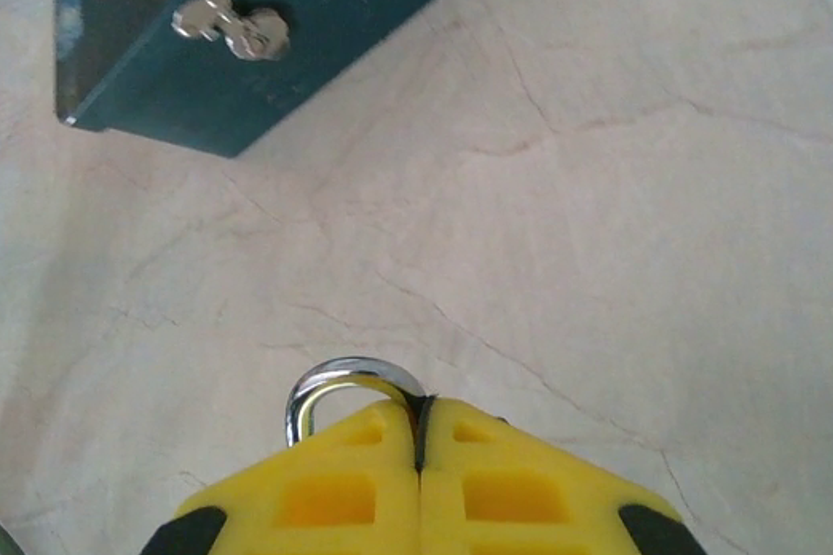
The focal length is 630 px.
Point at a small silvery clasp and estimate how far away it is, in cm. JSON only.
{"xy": [228, 26], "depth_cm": 20.6}
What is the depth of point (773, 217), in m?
0.14
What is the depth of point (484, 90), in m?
0.20
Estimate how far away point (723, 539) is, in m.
0.14
